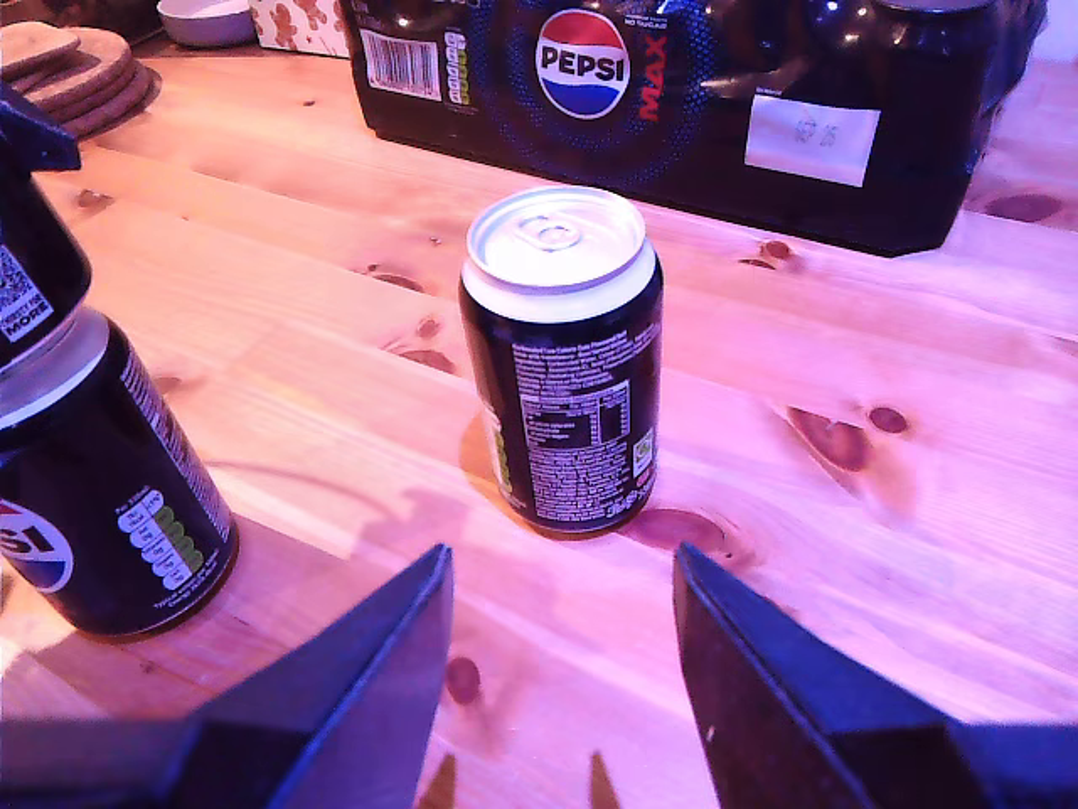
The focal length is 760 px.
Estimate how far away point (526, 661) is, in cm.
25.4
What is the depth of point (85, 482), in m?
0.22
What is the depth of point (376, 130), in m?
0.54
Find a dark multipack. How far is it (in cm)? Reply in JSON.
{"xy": [706, 100], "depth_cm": 39.5}
